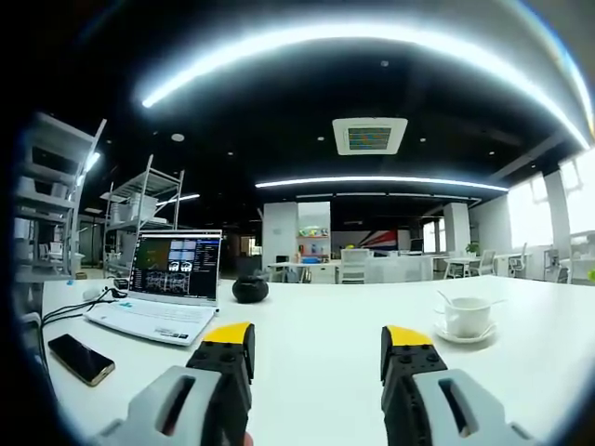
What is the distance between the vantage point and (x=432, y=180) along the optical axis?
3.72m

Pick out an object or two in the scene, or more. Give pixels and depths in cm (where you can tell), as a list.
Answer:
- spoon (447, 299)
- open laptop (167, 283): 46.3 cm
- dark phone (82, 359)
- white cup (468, 314): 24.3 cm
- white table (316, 372): 23.9 cm

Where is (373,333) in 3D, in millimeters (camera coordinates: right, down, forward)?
(131, 205, 378)

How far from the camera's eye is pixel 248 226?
553.9 centimetres

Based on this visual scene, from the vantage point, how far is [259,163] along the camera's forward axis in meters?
3.32

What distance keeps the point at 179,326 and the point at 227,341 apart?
1.179ft

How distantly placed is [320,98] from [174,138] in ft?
7.31

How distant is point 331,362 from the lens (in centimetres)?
26.7

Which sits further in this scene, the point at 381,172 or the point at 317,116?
the point at 381,172

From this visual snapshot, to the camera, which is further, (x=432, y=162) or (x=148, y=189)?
(x=432, y=162)

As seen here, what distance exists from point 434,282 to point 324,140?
2.47m

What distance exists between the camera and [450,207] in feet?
16.81

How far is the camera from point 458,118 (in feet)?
5.48

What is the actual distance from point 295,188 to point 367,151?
2.45 m

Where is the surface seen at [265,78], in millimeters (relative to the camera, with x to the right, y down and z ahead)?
(-483, -1620, 1453)

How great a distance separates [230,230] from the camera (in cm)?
536.3

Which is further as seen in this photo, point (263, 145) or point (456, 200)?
point (456, 200)

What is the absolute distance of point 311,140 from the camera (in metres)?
2.67
